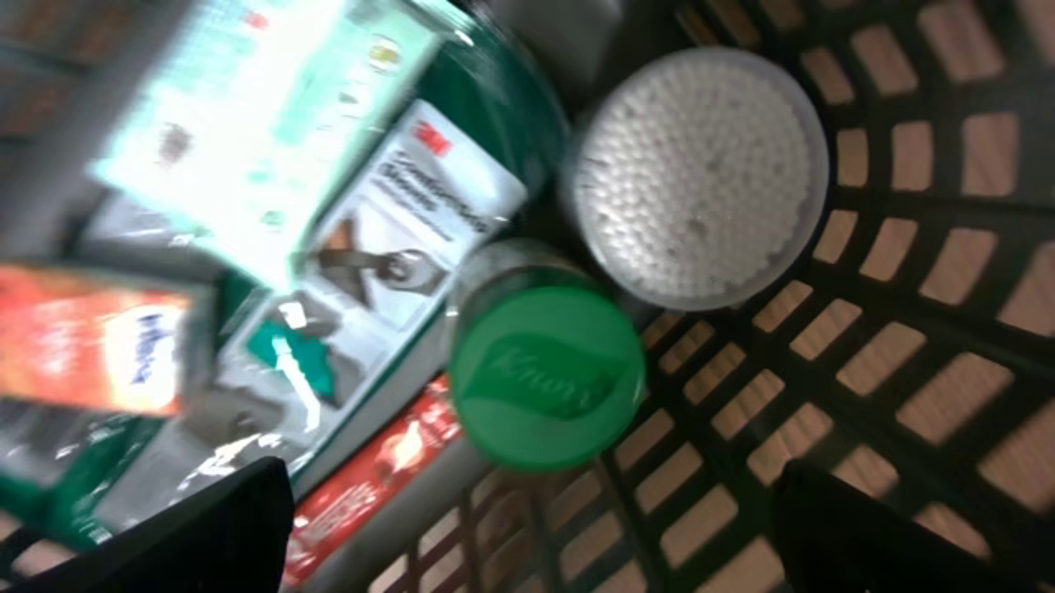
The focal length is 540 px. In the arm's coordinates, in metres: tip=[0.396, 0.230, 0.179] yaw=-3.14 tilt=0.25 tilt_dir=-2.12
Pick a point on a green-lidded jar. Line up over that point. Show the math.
Green-lidded jar: at (546, 378)
Where the gripper would land: (496, 349)
Error right in the image ≈ 0.015 m
Error up in the image ≈ -0.010 m
Image right, in the arm's axes = (cos(yaw), sin(yaw)) = (cos(-3.14), sin(-3.14)) = (-1.000, -0.002)
Image up, in the arm's axes = (-sin(yaw), cos(yaw)) = (0.002, -1.000)
Move = error right · image right + error up · image up = 0.015 · (-1.000, -0.002) + (-0.010) · (0.002, -1.000) = (-0.015, 0.010) m
Goal = tip + move = (0.396, 0.230) + (-0.015, 0.010) = (0.381, 0.240) m
Length of the move = √((-0.015)² + 0.010²) = 0.018 m
Already lined up (within 0.02 m)? 0.018 < 0.02, so yes
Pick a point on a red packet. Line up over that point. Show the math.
Red packet: at (371, 478)
Where the gripper would land: (496, 349)
Error right in the image ≈ -0.056 m
Error up in the image ≈ -0.092 m
Image right, in the arm's axes = (cos(yaw), sin(yaw)) = (cos(-3.14), sin(-3.14)) = (-1.000, -0.002)
Image up, in the arm's axes = (-sin(yaw), cos(yaw)) = (0.002, -1.000)
Move = error right · image right + error up · image up = -0.056 · (-1.000, -0.002) + (-0.092) · (0.002, -1.000) = (0.056, 0.092) m
Goal = tip + move = (0.396, 0.230) + (0.056, 0.092) = (0.452, 0.322) m
Length of the move = √(0.056² + 0.092²) = 0.108 m
Already lined up (within 0.02 m)? 0.108 ≥ 0.02, so no
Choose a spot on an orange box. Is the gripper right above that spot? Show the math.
Orange box: at (99, 336)
Where the gripper would land: (496, 349)
Error right in the image ≈ -0.143 m
Error up in the image ≈ -0.008 m (measured in the arm's xy plane; from this camera angle, the point appears above the landing spot)
Image right, in the arm's axes = (cos(yaw), sin(yaw)) = (cos(-3.14), sin(-3.14)) = (-1.000, -0.002)
Image up, in the arm's axes = (-sin(yaw), cos(yaw)) = (0.002, -1.000)
Move = error right · image right + error up · image up = -0.143 · (-1.000, -0.002) + (-0.008) · (0.002, -1.000) = (0.143, 0.008) m
Goal = tip + move = (0.396, 0.230) + (0.143, 0.008) = (0.539, 0.238) m
Length of the move = √(0.143² + 0.008²) = 0.143 m
Lined up (within 0.02 m)? 0.143 ≥ 0.02, so no
